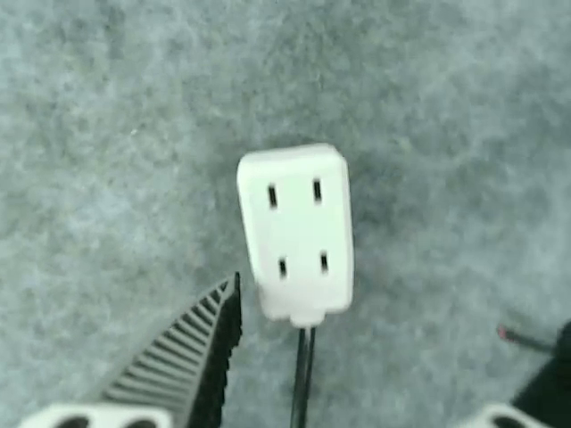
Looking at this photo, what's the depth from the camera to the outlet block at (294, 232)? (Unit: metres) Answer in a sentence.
The outlet block at (294, 232) sits 0.102 metres from the camera.
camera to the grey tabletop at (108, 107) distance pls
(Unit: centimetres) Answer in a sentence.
The grey tabletop at (108, 107) appears at a camera distance of 10.6 centimetres.
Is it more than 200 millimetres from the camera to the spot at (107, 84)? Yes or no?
no
